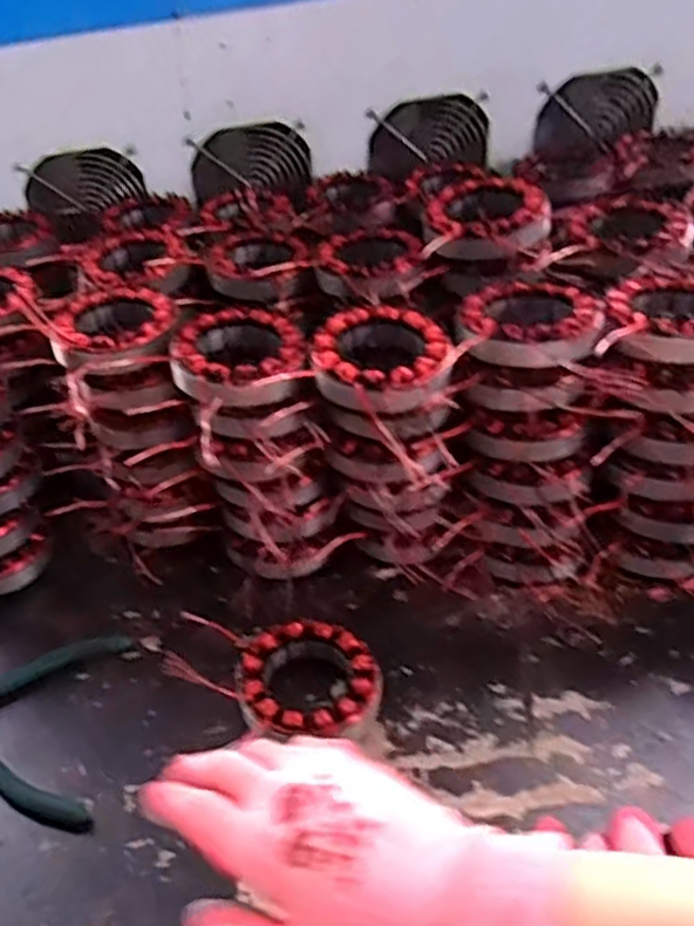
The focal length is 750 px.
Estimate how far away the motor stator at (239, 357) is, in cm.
49.8
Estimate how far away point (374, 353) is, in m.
0.472
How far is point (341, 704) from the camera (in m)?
0.465
